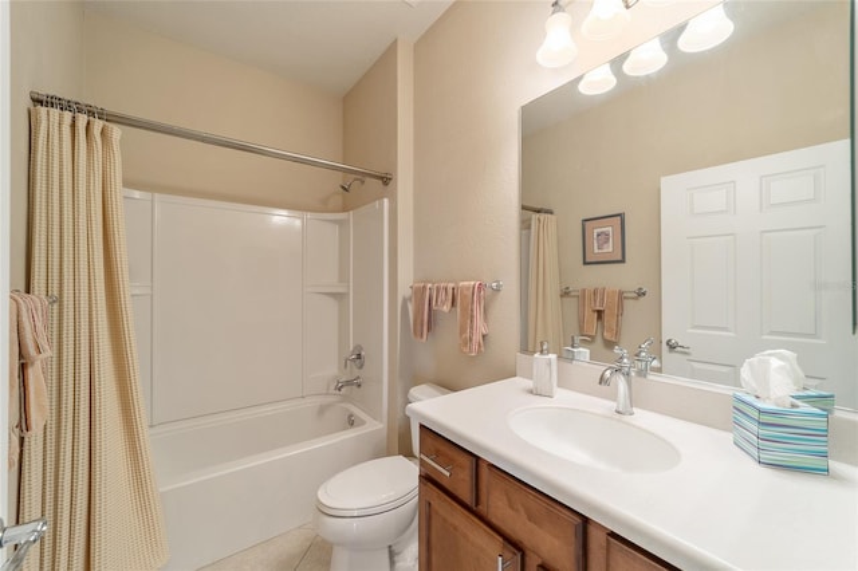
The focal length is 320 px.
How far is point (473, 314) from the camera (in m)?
1.484
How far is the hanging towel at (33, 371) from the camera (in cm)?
81.6
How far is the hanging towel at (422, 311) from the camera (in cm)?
178.0
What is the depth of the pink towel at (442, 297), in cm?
164.7
